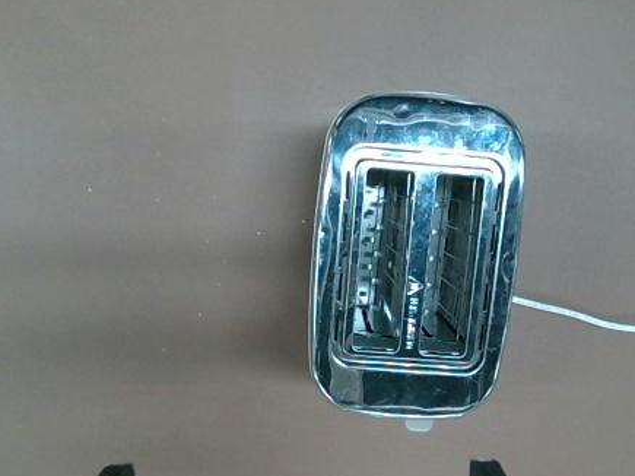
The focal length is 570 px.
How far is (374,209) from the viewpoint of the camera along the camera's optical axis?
0.469 m

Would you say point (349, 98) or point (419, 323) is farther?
point (349, 98)

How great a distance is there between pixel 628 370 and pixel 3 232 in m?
0.695

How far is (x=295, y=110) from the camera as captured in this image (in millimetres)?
589

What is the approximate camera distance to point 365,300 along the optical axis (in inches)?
19.05

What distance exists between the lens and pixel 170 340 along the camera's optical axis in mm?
614

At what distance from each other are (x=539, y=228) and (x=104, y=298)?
1.547 feet

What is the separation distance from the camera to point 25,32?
1.932ft

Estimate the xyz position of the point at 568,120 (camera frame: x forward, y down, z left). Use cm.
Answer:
(58.3, -12.2, -26.2)

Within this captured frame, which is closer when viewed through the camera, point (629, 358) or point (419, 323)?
point (419, 323)

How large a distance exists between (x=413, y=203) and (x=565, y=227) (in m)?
0.262

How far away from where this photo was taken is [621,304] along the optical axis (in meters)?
0.600

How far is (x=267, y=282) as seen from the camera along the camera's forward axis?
1.986ft

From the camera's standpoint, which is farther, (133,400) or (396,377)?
(133,400)

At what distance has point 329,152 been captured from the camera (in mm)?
416

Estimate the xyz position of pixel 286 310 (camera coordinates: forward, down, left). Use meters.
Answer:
(0.608, 0.078, 0.033)

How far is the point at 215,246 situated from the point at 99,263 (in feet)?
0.409

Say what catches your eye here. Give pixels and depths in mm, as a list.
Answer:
- toaster (421,275): 424 mm
